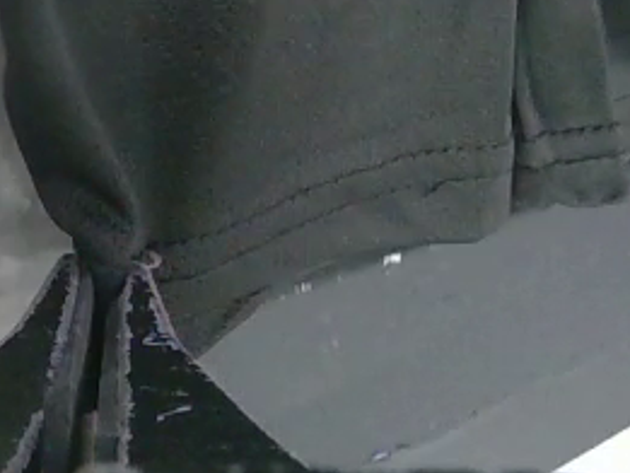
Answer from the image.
point-to-point distance the surface at <329, 273>–the surface at <47, 165> - 0.079 m
point-to-point distance the surface at <160, 220>–the surface at <162, 438> - 0.087 m
point-to-point distance the surface at <476, 51>–the surface at <245, 454> - 0.131 m
shallower of the surface at <160, 220> and the surface at <476, 51> - the surface at <160, 220>
nearer the camera, the surface at <245, 454> or the surface at <47, 165> - the surface at <245, 454>
the surface at <162, 438> depth - 0.080 m
distance from camera to the surface at <8, 146> - 0.139 m
